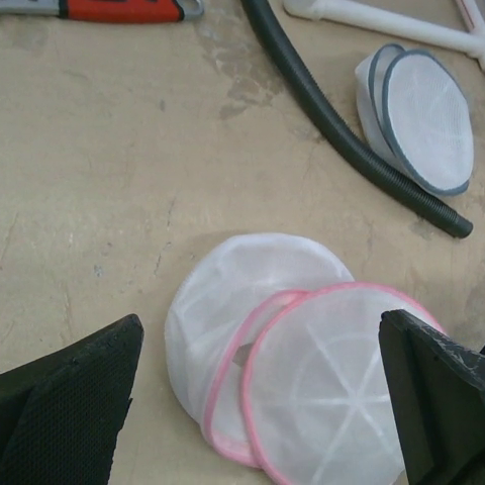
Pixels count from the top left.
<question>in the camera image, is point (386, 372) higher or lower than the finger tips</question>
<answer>Lower.</answer>
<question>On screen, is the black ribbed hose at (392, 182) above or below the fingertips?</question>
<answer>Above.</answer>
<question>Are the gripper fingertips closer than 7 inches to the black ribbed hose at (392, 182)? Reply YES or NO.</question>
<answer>NO.</answer>
